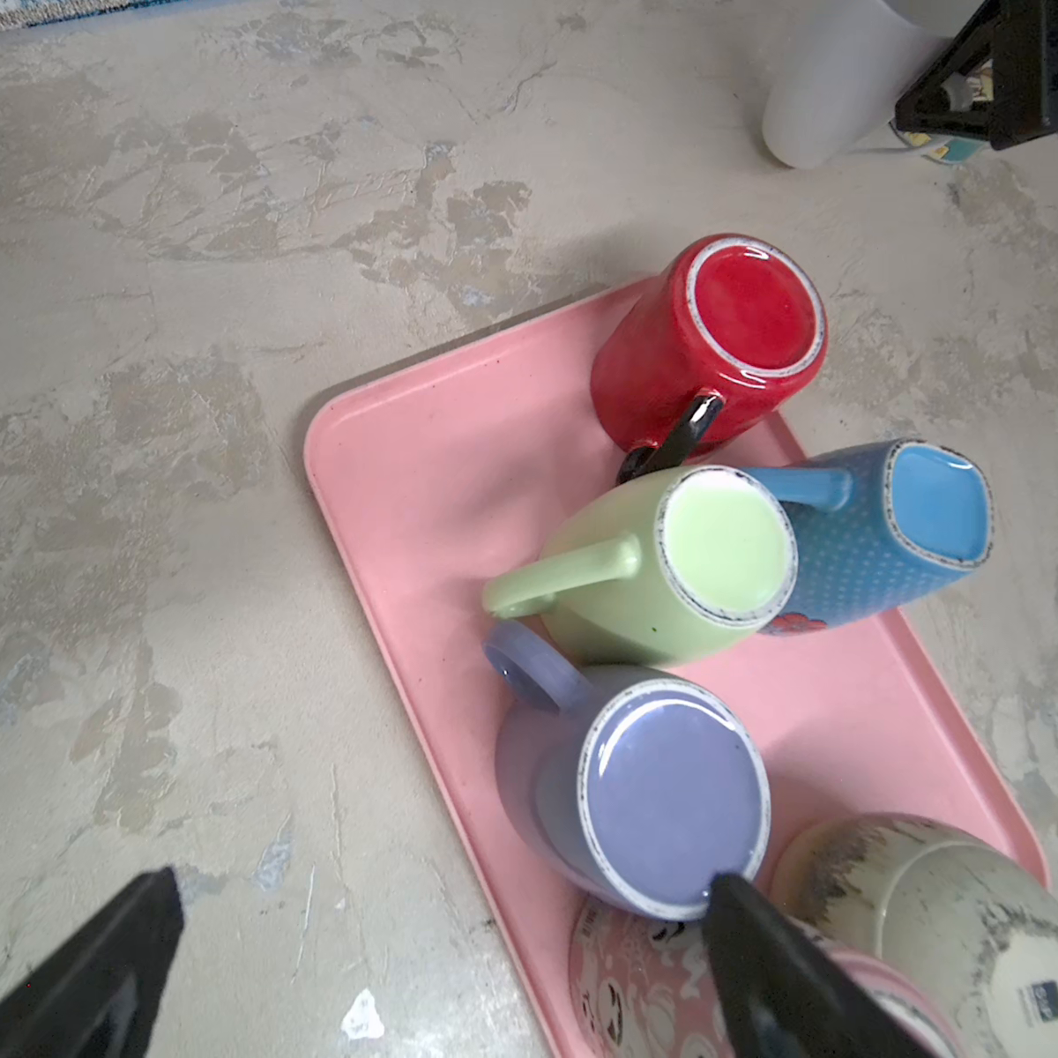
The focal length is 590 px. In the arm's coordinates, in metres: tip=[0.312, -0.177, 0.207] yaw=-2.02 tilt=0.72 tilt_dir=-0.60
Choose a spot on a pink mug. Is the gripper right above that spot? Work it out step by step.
Pink mug: at (643, 986)
Spot straight below the gripper: (378, 732)
Gap right in the picture ≈ 0.093 m
Gap up in the picture ≈ -0.077 m
Picture right, in the arm's axes = (cos(yaw), sin(yaw)) = (cos(-2.02), sin(-2.02)) = (-0.434, -0.901)
Picture up, in the arm's axes = (-sin(yaw), cos(yaw)) = (0.901, -0.434)
Move = gap right · picture right + gap up · picture up = 0.093 · (-0.434, -0.901) + (-0.077) · (0.901, -0.434) = (-0.110, -0.050) m
Target = tip + move = (0.312, -0.177) + (-0.110, -0.050) = (0.202, -0.227) m
Length of the move = √((-0.110)² + (-0.050)²) = 0.121 m
Lined up (within 0.02 m)? 0.121 ≥ 0.02, so no
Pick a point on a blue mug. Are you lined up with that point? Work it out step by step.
Blue mug: at (890, 504)
Spot straight below the gripper: (378, 732)
Gap right in the picture ≈ 0.197 m
Gap up in the picture ≈ 0.085 m
Picture right, in the arm's axes = (cos(yaw), sin(yaw)) = (cos(-2.02), sin(-2.02)) = (-0.434, -0.901)
Picture up, in the arm's axes = (-sin(yaw), cos(yaw)) = (0.901, -0.434)
Move = gap right · picture right + gap up · picture up = 0.197 · (-0.434, -0.901) + 0.085 · (0.901, -0.434) = (-0.009, -0.214) m
Target = tip + move = (0.312, -0.177) + (-0.009, -0.214) = (0.303, -0.391) m
Length of the move = √((-0.009)² + (-0.214)²) = 0.214 m
Lined up (within 0.02 m)? 0.214 ≥ 0.02, so no
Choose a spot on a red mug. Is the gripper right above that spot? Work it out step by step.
Red mug: at (718, 339)
Spot straight below the gripper: (378, 732)
Gap right in the picture ≈ 0.146 m
Gap up in the picture ≈ 0.162 m
Picture right, in the arm's axes = (cos(yaw), sin(yaw)) = (cos(-2.02), sin(-2.02)) = (-0.434, -0.901)
Picture up, in the arm's axes = (-sin(yaw), cos(yaw)) = (0.901, -0.434)
Move = gap right · picture right + gap up · picture up = 0.146 · (-0.434, -0.901) + 0.162 · (0.901, -0.434) = (0.083, -0.202) m
Target = tip + move = (0.312, -0.177) + (0.083, -0.202) = (0.395, -0.379) m
Length of the move = √(0.083² + (-0.202)²) = 0.218 m
Lined up (within 0.02 m)? 0.218 ≥ 0.02, so no
